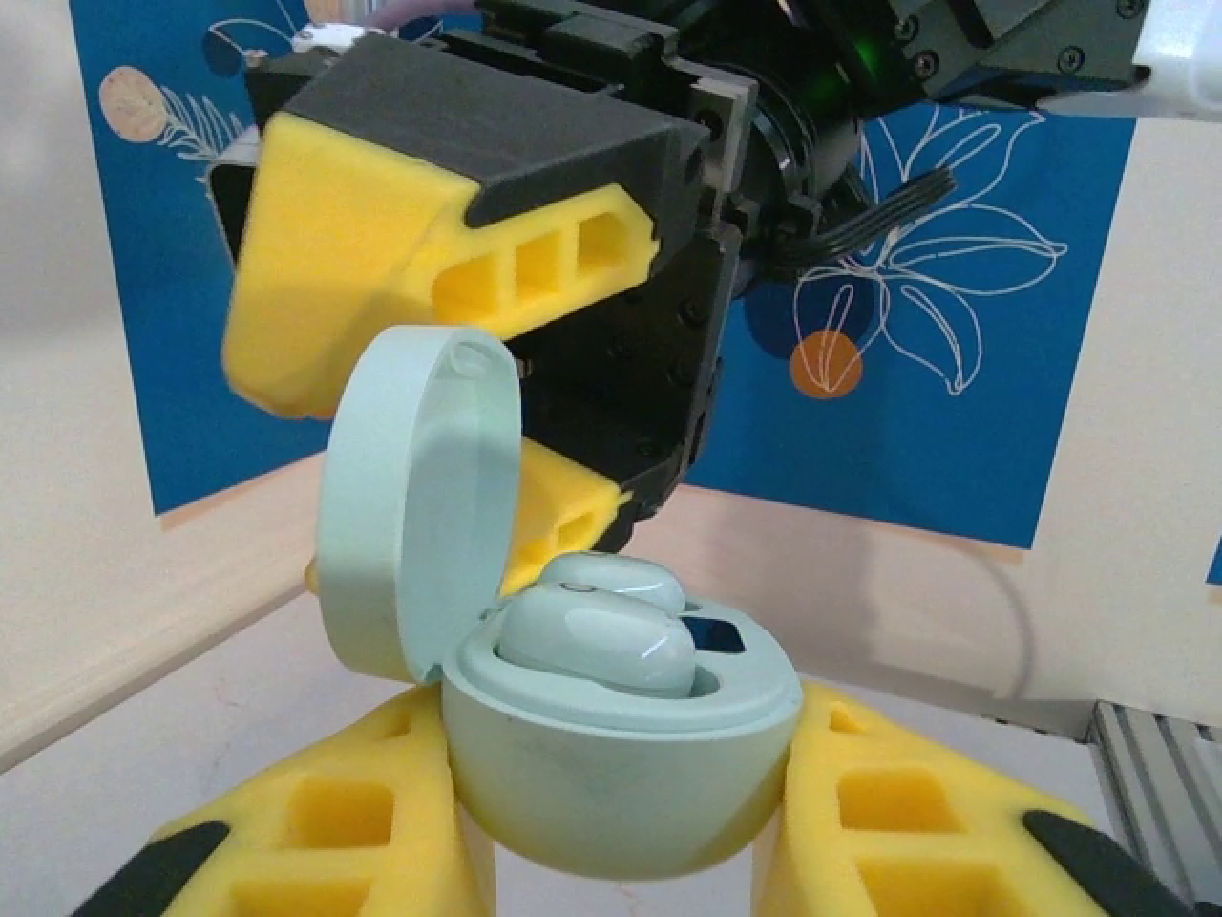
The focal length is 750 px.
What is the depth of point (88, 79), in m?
0.507
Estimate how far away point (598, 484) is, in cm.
15.9
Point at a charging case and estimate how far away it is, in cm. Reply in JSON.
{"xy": [600, 782], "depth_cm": 6.5}
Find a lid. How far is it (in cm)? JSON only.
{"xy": [392, 545], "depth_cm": 6.3}
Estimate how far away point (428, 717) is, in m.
0.078
